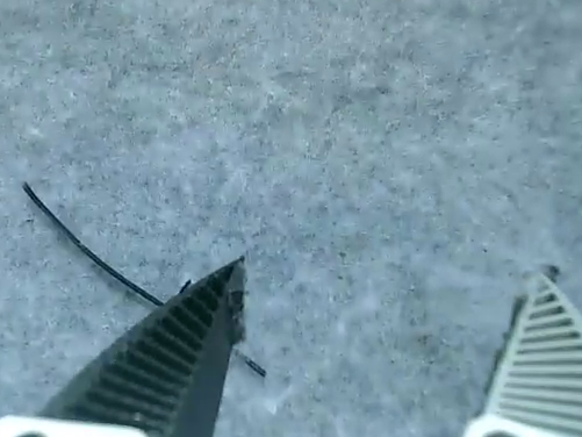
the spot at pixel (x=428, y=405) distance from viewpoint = 0.155 m.
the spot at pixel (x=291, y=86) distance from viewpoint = 0.179 m.
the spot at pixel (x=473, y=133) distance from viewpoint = 0.167 m.
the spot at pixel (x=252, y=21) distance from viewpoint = 0.186 m.
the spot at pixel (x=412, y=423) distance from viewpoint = 0.155 m.
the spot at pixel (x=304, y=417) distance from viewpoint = 0.160 m.
